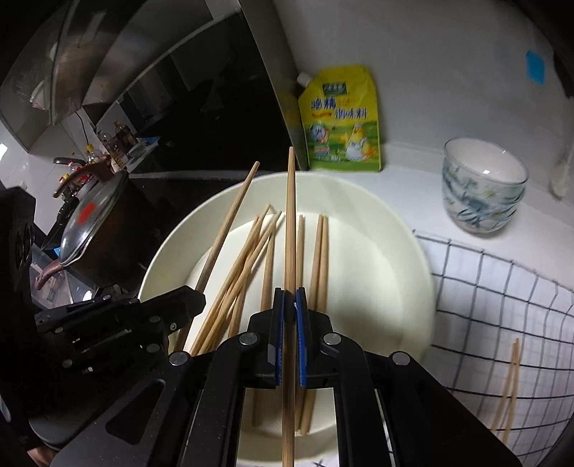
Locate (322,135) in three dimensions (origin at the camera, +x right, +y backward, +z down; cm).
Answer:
(5.6, -32.6, -17.8)

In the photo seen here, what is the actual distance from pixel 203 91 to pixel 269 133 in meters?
0.14

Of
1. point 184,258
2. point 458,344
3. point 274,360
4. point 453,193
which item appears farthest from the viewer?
point 184,258

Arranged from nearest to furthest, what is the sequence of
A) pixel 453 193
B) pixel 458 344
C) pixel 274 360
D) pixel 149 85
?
1. pixel 274 360
2. pixel 458 344
3. pixel 453 193
4. pixel 149 85

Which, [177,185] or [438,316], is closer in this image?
[438,316]

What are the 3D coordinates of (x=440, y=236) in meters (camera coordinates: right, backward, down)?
(0.181, -0.217, -0.010)

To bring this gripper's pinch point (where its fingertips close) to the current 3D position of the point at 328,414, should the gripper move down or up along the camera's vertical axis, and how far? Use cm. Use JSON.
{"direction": "down", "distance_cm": 11.1}

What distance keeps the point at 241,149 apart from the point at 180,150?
20.6 cm

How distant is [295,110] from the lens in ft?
1.00

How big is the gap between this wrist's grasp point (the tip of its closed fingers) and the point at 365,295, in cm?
10.7

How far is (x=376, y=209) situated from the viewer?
0.20m

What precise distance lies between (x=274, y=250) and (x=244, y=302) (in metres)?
0.07

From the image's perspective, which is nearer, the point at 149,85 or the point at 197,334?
the point at 197,334

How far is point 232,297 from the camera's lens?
9.27 inches

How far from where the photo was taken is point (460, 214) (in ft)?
0.67

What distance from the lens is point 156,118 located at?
392 mm

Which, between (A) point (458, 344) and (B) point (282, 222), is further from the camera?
(B) point (282, 222)

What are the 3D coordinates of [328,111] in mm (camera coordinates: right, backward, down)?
(63, -298, -209)

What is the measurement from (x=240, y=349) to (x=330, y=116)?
0.34 metres

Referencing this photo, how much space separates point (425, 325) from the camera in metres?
0.13

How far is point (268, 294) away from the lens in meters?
0.23

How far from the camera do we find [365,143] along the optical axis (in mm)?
306

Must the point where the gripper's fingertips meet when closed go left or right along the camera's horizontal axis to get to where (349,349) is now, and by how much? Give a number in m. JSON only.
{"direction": "right", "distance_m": 0.021}

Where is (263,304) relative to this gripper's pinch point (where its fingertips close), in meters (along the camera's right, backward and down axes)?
(-0.028, -0.097, 0.026)

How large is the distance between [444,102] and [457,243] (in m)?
0.20

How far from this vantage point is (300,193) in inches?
10.40

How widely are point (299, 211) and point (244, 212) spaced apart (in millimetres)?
73
